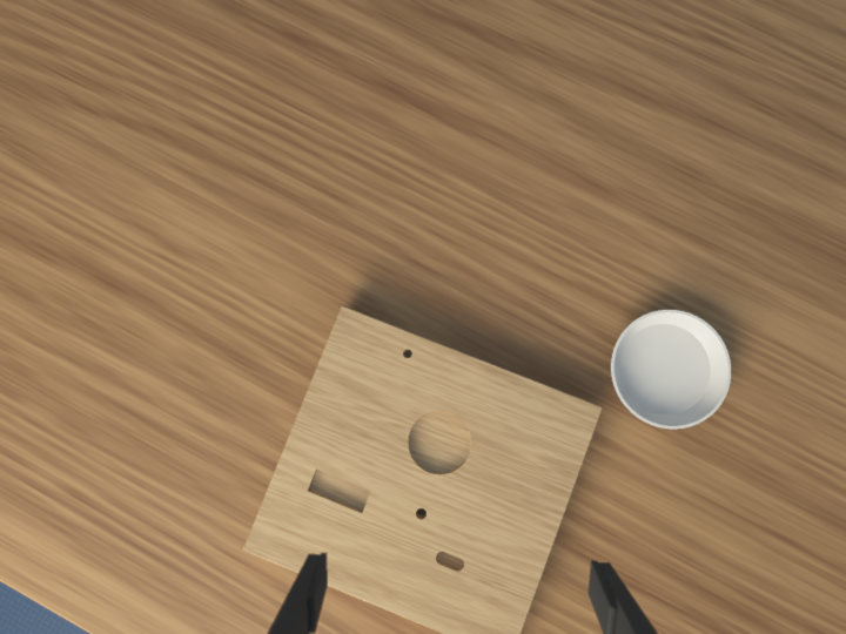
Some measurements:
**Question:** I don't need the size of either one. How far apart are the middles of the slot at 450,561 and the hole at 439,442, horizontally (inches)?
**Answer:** 2.5 inches

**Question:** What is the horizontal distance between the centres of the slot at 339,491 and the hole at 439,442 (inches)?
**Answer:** 2.4 inches

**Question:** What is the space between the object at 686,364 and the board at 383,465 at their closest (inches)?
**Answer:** 0.4 inches

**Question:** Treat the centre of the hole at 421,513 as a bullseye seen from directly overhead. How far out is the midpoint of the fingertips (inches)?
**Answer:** 1.0 inches

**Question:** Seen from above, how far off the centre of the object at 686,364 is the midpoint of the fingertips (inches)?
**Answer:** 5.4 inches

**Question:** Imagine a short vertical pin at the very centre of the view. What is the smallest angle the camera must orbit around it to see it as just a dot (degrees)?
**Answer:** 5°

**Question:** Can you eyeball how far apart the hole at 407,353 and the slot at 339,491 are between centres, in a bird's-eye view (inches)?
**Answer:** 3.3 inches

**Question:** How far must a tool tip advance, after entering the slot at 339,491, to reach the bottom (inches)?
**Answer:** 0.2 inches

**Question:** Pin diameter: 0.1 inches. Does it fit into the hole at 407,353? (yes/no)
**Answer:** yes

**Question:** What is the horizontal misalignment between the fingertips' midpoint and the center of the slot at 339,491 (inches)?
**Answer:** 2.4 inches

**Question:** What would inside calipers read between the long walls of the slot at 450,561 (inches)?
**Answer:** 0.3 inches

